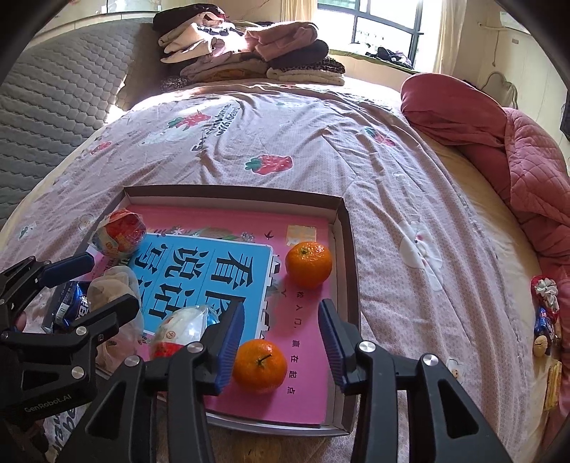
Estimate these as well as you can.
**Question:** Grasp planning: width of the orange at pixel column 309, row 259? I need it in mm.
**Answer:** 40 mm

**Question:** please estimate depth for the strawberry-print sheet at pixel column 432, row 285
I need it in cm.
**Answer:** 19.3 cm

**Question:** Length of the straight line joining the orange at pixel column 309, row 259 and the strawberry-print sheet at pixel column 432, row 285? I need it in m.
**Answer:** 0.143 m

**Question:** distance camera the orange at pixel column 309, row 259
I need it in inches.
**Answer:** 6.9 in

